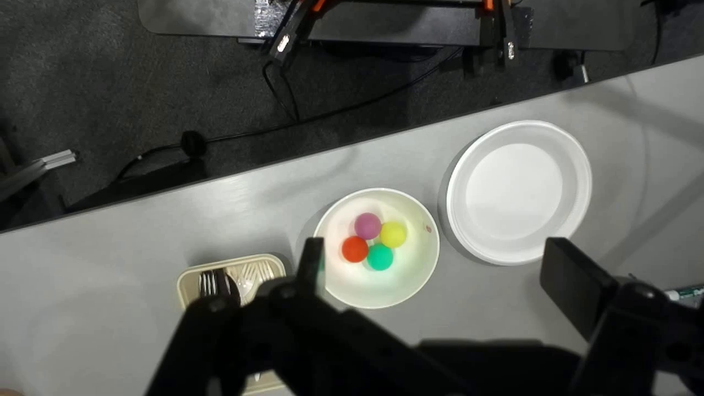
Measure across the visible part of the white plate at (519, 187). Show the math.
Real size ≈ 22.2 cm
Edges: (455, 236), (581, 146)
Size in the image = √((581 − 455)² + (236 − 146)²) = 155 px
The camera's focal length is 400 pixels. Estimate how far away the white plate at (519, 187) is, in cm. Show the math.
Distance from the camera = focal length × real size / size in the image = 400 × 22.2 / 155 = 57.3 cm
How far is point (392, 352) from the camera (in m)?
0.085
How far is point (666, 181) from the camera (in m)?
0.641
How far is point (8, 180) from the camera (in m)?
1.142
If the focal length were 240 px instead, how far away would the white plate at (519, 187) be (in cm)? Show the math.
Distance from the camera = focal length × real size / size in the image = 240 × 22.2 / 155 = 34.4 cm
